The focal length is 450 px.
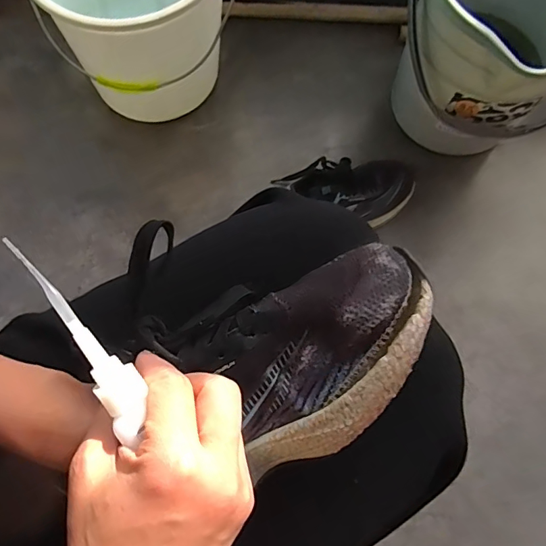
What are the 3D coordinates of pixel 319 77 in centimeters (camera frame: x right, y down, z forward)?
(8.2, -36.1, 89.1)

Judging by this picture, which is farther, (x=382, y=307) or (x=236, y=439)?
(x=382, y=307)

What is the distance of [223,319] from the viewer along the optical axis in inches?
10.27

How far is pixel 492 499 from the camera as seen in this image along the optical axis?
0.69 m

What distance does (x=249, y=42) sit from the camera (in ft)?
3.02

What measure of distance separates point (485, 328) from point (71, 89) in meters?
0.84

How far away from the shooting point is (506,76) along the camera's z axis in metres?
0.64

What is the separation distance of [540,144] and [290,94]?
0.47m

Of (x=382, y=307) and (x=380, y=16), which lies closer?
(x=382, y=307)

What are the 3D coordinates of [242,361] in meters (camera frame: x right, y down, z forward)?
(-0.018, 0.050, 0.250)

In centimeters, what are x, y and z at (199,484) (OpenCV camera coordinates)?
(-3.0, 8.5, 17.3)

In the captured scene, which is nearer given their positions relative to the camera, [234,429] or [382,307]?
[234,429]

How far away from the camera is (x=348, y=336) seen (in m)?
0.24

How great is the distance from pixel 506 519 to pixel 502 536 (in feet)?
0.08

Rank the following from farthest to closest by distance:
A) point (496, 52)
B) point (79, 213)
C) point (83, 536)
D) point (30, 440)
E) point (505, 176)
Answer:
point (505, 176) > point (79, 213) > point (496, 52) > point (30, 440) > point (83, 536)

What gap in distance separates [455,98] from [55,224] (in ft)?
2.23

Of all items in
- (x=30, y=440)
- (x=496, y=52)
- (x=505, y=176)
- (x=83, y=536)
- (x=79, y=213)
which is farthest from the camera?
(x=505, y=176)

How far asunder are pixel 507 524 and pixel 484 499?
0.04 m

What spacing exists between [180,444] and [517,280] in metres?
0.78

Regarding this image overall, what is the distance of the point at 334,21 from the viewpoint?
0.93 meters

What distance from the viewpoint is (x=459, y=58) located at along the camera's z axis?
0.67 m

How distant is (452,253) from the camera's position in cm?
81.7

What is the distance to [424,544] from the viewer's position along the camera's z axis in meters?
0.66
